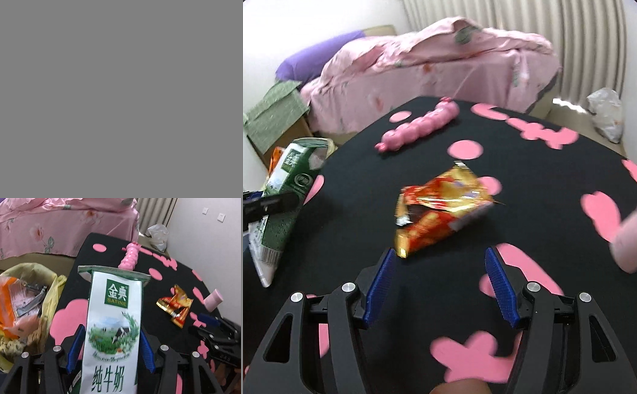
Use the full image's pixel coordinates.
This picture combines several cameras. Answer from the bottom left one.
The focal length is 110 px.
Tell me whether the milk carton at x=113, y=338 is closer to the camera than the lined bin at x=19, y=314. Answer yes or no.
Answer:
Yes.
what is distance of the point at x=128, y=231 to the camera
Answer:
Around 45.1 cm.
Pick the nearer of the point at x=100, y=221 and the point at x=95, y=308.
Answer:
The point at x=95, y=308 is closer.
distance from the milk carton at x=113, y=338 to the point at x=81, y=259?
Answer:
About 20.5 cm, straight-line.
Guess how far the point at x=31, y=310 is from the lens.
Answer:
The depth is 17.9 cm.
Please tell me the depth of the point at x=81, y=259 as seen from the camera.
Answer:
Roughly 23.5 cm.
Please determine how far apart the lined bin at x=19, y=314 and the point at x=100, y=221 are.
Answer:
Best guess: 44.8 cm.
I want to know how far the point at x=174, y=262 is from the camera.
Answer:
Approximately 42.4 cm.
